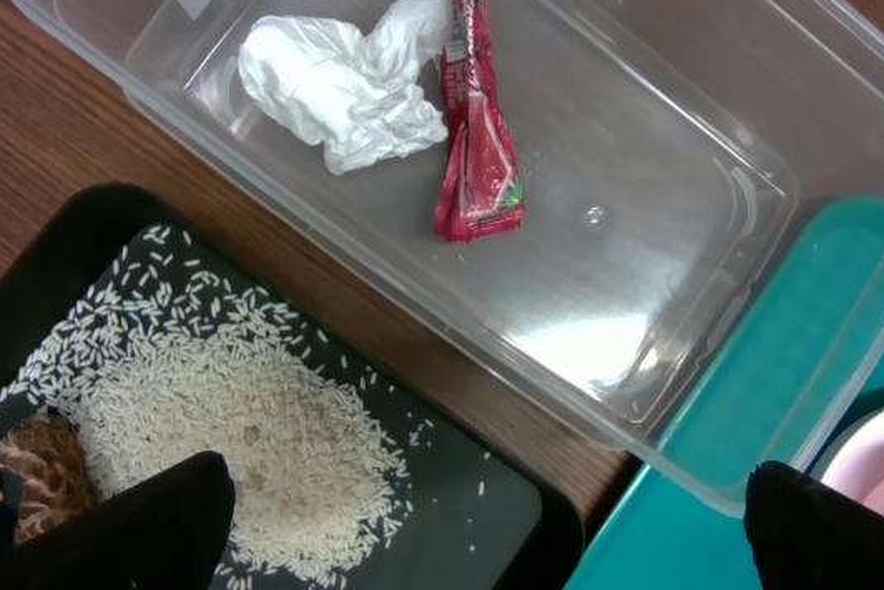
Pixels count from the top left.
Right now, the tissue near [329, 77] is 18.6 centimeters from the gripper tips.
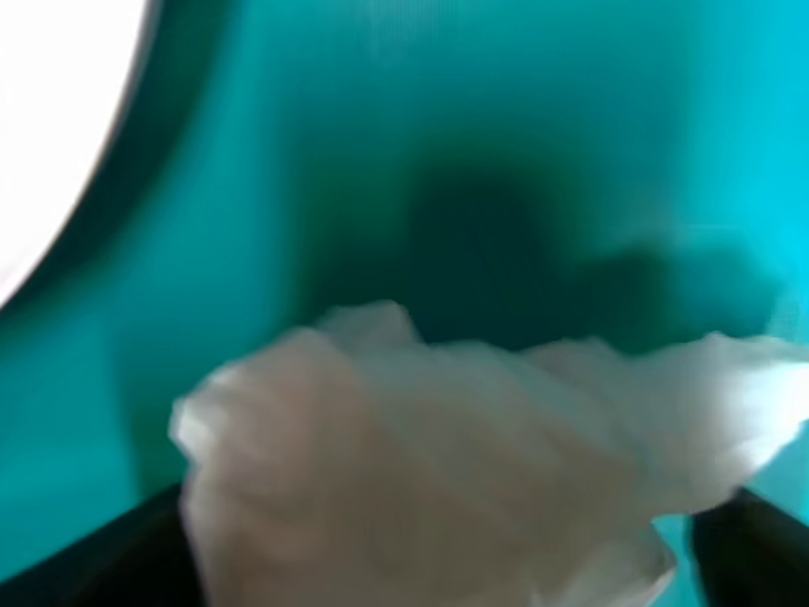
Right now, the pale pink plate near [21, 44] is 9.4 centimeters from the gripper tips.
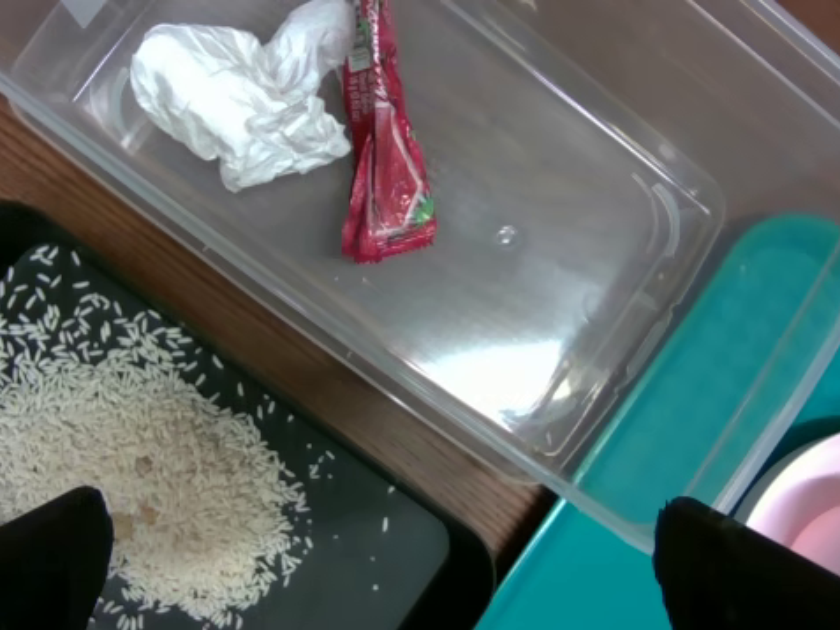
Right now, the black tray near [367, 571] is 19.9 centimeters from the gripper tips.
